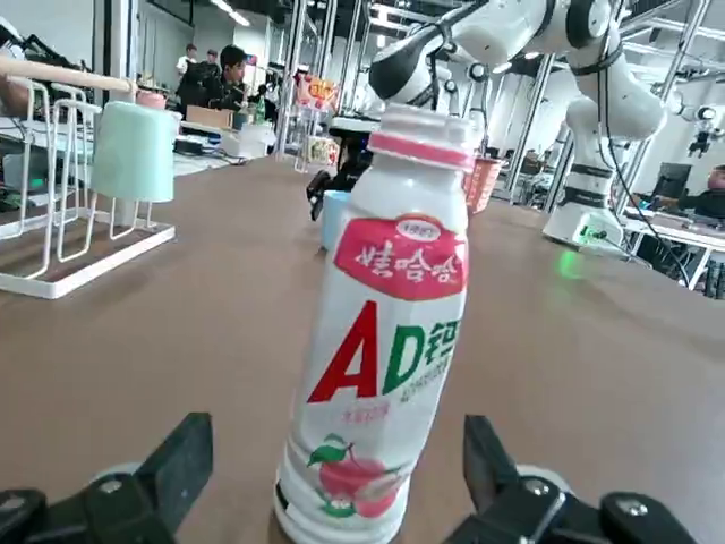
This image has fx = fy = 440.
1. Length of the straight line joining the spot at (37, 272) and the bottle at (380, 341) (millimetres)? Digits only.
364
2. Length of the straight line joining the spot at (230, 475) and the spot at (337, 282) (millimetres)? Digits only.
140
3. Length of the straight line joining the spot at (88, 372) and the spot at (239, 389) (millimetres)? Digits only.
99
